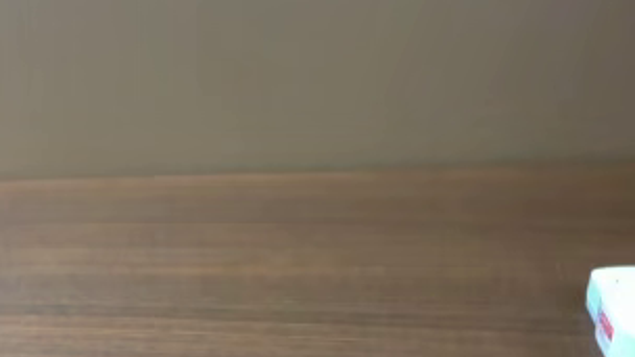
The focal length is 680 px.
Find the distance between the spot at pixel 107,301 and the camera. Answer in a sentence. Seen from the camera, the spot at pixel 107,301 lies at a depth of 44.8 cm.
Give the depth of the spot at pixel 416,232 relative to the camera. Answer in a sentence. From the viewpoint of this photo, the spot at pixel 416,232 is 51.8 cm away.
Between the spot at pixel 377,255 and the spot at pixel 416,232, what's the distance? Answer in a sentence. Measured in 3D, the distance from the spot at pixel 377,255 to the spot at pixel 416,232 is 4.5 cm.
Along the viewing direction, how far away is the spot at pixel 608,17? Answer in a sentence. The estimated depth of the spot at pixel 608,17 from the camera is 57.4 cm.
